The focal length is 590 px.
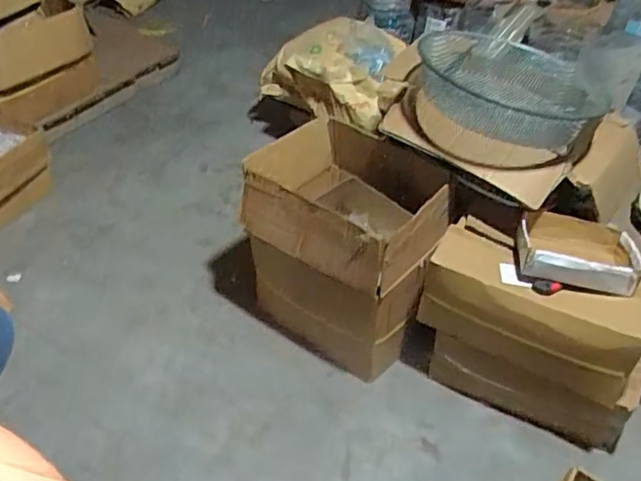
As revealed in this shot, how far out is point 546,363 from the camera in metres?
1.18

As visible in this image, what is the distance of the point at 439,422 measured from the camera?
134.7 cm

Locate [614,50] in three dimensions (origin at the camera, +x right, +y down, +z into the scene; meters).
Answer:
(0.704, -0.455, 1.377)

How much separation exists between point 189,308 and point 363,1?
1380 mm

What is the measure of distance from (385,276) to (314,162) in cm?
38.2

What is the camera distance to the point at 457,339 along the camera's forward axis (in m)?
1.28

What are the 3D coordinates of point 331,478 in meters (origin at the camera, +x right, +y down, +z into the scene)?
(0.023, 0.502, 1.233)

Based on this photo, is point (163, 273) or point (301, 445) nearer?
point (301, 445)

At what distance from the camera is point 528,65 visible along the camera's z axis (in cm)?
137.1

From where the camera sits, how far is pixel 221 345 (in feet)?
4.79

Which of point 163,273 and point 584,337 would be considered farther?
point 163,273

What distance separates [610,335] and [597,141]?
0.40 m

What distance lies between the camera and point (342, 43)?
6.451ft

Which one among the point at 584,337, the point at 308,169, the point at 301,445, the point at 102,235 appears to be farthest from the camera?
the point at 102,235

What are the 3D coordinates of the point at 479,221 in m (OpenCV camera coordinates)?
(0.345, -0.041, 1.261)

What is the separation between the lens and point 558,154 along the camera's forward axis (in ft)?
3.69

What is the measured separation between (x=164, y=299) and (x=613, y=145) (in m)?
1.12

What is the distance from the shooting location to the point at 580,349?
3.680ft

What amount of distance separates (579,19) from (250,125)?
1.20 metres

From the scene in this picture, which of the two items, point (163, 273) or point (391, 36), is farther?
point (391, 36)

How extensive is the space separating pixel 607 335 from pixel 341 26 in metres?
1.27

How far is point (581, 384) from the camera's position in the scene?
1176mm

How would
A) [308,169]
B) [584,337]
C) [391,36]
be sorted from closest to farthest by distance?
[584,337]
[308,169]
[391,36]
